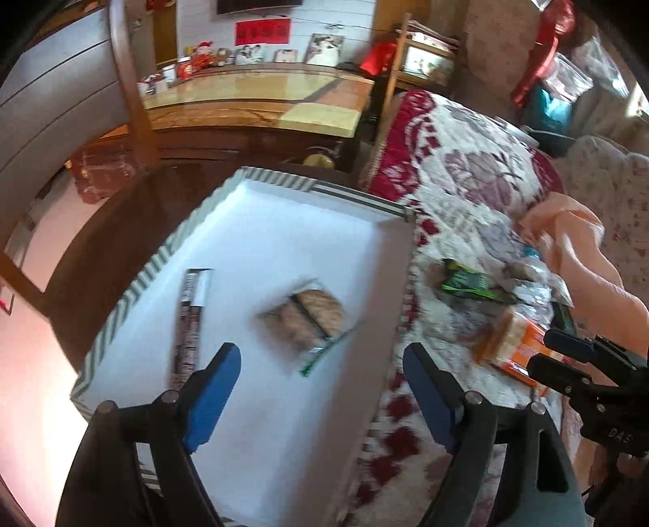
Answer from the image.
The camera sees the surface at x=357, y=461 at a depth of 4.9in.
The surface at x=201, y=207 and the surface at x=262, y=217 differ in depth, and the closer of them is the surface at x=201, y=207.
The surface at x=443, y=243 has a depth from the camera of 11.8in.
The z-distance from the camera to the surface at x=131, y=222 is 10.7in.
